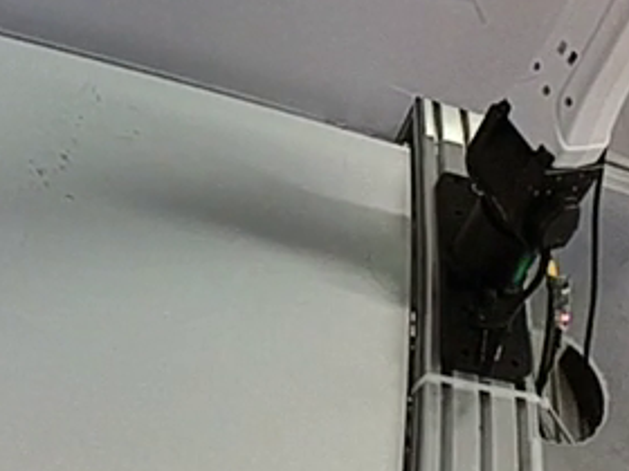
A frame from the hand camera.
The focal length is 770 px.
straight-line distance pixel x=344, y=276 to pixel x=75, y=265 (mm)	200
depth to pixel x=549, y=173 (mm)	469
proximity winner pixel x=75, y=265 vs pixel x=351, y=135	pixel x=75, y=265
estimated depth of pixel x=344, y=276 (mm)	580
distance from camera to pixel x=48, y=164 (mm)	566
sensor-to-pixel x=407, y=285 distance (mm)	592
